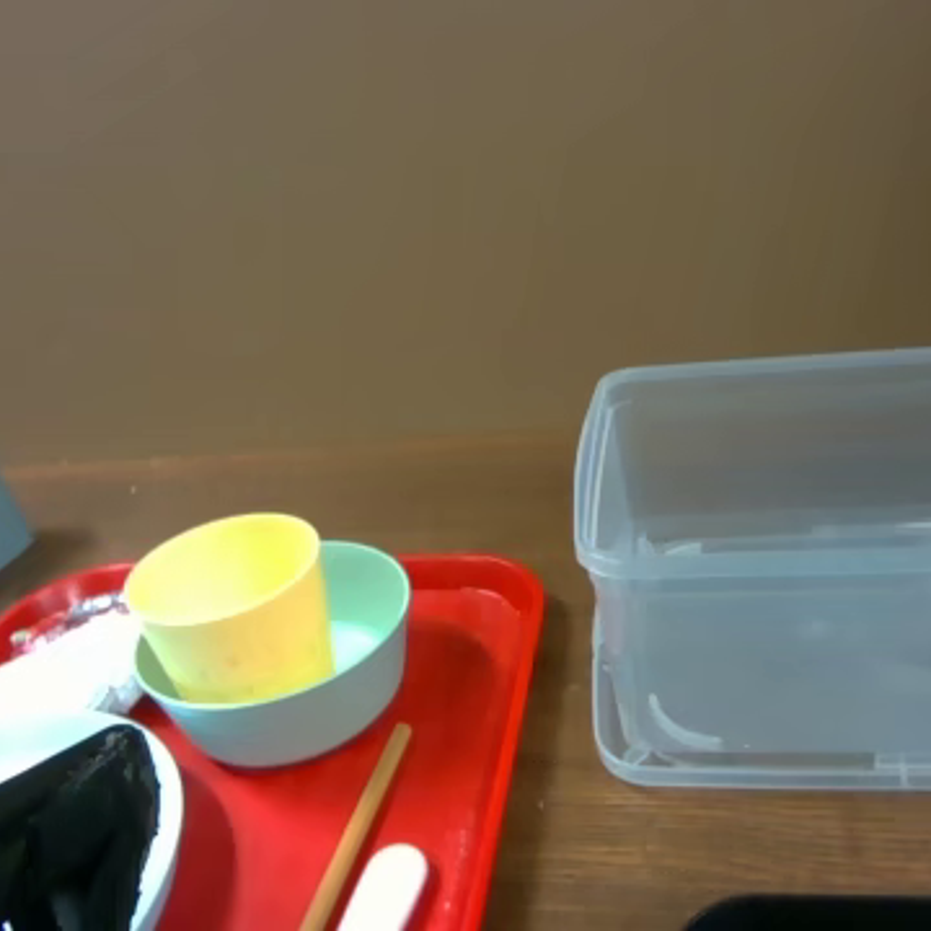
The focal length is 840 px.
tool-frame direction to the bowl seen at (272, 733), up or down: down
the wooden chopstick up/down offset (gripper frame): 0.180 metres down
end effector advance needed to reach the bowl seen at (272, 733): 0.180 metres
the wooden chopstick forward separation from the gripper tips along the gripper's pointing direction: 0.173 metres
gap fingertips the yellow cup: 0.239 metres
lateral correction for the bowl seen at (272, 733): left
